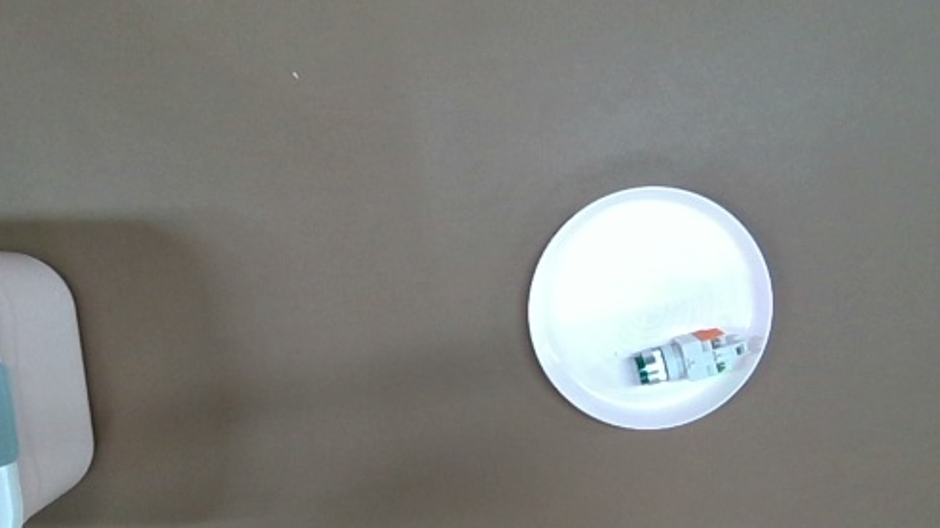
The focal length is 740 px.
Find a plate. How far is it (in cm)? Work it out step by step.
Position in the image: (650, 266)
Edge pixels: (528, 307), (771, 307)
Apparent span = 771 - 528 = 243 px
Real span ≈ 18.6 cm
Depth = focal length × real span / apparent span = 740 × 18.6 / 243 = 56.6 cm
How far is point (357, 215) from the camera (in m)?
0.566
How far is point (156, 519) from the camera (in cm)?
61.8
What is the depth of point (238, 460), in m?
0.606
